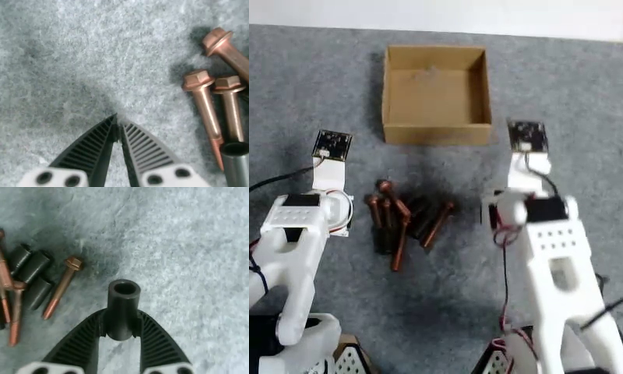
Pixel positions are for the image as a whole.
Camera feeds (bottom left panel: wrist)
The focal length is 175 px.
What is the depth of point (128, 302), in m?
0.104
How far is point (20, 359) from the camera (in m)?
0.195
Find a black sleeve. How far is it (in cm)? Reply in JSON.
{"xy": [123, 300], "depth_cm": 10.3}
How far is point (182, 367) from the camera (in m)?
0.075
